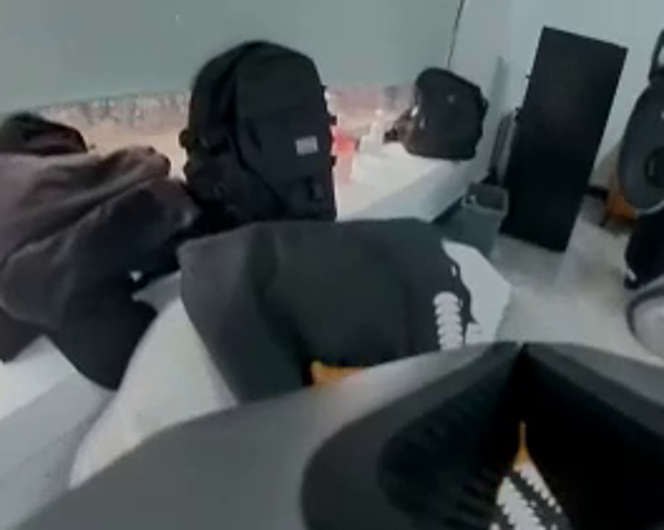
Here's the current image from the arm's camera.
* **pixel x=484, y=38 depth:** 148.7 centimetres.
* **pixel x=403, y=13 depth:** 116.2 centimetres.
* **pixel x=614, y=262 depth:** 160.3 centimetres.
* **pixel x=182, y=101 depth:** 77.5 centimetres.
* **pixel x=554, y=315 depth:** 132.9 centimetres.
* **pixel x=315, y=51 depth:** 96.0 centimetres.
